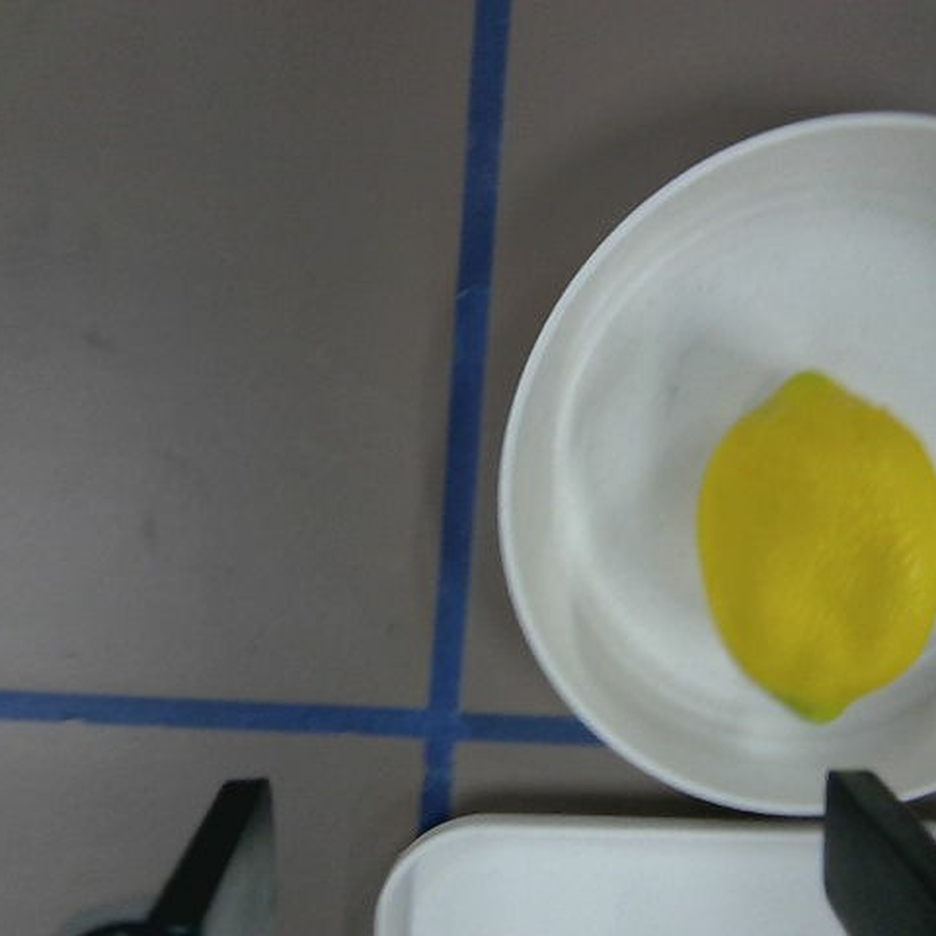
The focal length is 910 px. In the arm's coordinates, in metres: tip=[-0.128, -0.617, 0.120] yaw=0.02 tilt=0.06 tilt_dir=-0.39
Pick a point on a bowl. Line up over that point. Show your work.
Bowl: pixel (907, 254)
Where the gripper would land: (491, 598)
Offset right in the picture ~ 0.123 m
Offset up in the picture ~ 0.102 m
Picture right, in the arm's axes = (cos(yaw), sin(yaw)) = (cos(0.02), sin(0.02)) = (1.000, 0.020)
Picture up, in the arm's axes = (-sin(yaw), cos(yaw)) = (-0.020, 1.000)
Move = offset right * picture right + offset up * picture up = 0.123 * (1.000, 0.020) + 0.102 * (-0.020, 1.000) = (0.121, 0.104) m
Goal = tip + move = (-0.128, -0.617) + (0.121, 0.104) = (-0.007, -0.513) m
Length of the move = sqrt(0.121**2 + 0.104**2) = 0.160 m
Lined up already (within 0.02 m)? 0.160 >= 0.02, so no
